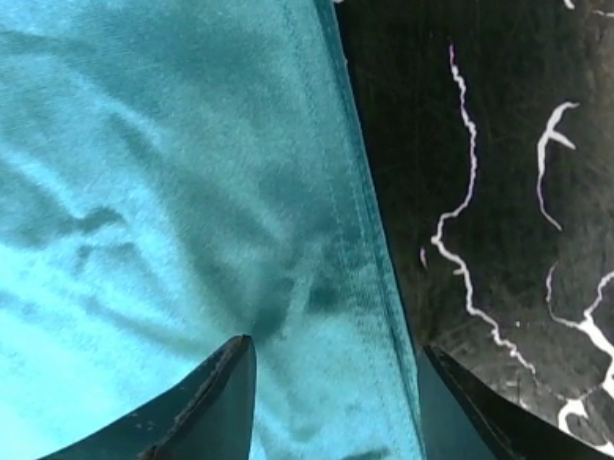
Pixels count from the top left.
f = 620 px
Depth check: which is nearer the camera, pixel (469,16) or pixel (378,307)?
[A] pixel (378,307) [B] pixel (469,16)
[B]
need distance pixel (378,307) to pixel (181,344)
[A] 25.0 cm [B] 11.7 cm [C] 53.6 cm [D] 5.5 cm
[D]
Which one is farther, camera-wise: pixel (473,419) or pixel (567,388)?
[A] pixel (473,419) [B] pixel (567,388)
[B]
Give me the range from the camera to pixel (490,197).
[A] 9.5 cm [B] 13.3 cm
[B]
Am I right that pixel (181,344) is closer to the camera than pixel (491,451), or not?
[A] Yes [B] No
[B]
